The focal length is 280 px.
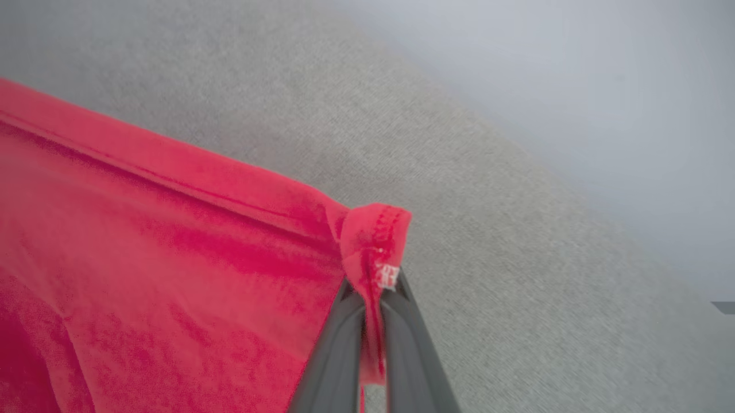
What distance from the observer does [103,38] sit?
249 millimetres

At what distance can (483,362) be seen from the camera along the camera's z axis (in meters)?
0.19

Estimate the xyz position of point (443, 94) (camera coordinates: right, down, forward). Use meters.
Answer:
(0.069, -0.098, 0.252)

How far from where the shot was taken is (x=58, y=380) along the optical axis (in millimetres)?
163

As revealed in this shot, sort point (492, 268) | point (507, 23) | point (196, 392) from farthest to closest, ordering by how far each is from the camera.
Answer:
point (507, 23)
point (492, 268)
point (196, 392)

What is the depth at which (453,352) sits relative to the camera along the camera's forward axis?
7.60 inches

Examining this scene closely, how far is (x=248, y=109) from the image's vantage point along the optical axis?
0.23 meters

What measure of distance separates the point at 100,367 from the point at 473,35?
1.351 feet

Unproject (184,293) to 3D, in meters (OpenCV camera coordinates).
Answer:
(-0.113, 0.055, 0.175)

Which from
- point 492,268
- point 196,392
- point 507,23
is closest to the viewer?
point 196,392

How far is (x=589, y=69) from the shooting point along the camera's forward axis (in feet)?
0.89

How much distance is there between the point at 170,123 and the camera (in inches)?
8.88

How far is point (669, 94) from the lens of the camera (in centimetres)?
24.0

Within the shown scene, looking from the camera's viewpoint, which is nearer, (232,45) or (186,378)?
(186,378)

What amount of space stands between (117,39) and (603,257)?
1.523ft

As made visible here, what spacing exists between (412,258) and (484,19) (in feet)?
0.87

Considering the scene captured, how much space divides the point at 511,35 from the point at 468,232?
0.736ft

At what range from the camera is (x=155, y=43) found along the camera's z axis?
24.9cm

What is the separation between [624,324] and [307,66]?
1.098ft

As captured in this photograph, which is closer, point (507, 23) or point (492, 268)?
point (492, 268)

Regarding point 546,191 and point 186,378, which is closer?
point 186,378

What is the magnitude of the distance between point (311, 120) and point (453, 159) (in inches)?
4.82

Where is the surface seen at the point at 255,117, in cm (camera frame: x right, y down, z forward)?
(-8.9, -7.1, 23.1)
